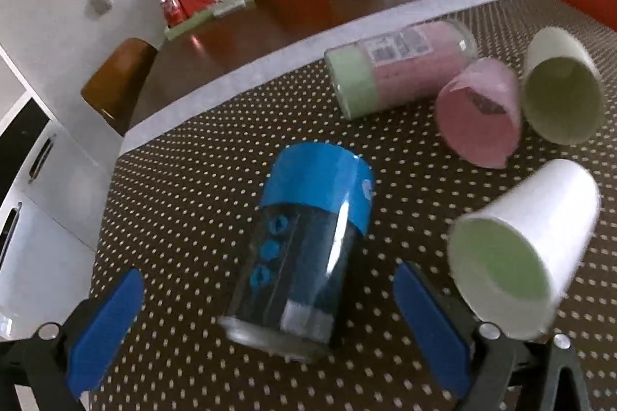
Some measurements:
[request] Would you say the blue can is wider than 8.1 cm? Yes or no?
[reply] no
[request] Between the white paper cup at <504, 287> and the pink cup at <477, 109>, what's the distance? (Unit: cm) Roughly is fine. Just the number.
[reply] 12
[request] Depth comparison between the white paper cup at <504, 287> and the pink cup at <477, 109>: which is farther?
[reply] pink cup
